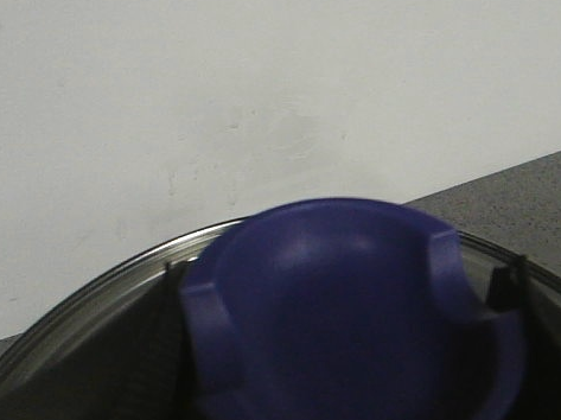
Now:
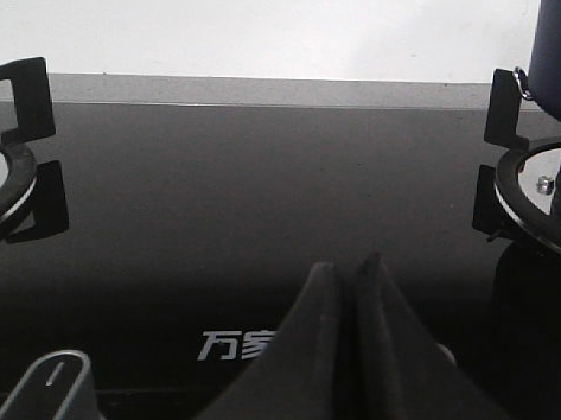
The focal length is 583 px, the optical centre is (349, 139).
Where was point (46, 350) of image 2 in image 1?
out of view
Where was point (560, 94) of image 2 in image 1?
out of view
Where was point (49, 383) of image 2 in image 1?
out of view
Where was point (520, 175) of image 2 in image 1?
out of view
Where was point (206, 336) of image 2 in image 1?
out of view
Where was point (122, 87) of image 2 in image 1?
out of view
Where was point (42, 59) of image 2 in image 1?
out of view
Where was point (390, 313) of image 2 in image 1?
on the gripper
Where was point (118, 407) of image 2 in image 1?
out of view
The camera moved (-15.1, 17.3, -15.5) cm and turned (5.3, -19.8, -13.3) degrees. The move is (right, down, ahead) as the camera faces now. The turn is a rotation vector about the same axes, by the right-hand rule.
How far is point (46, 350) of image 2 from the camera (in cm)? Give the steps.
In image 1: out of view, so can't triangulate
Estimated depth: about 22.2 cm
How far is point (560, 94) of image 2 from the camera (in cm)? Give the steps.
In image 1: out of view, so can't triangulate
Estimated depth: about 28.2 cm
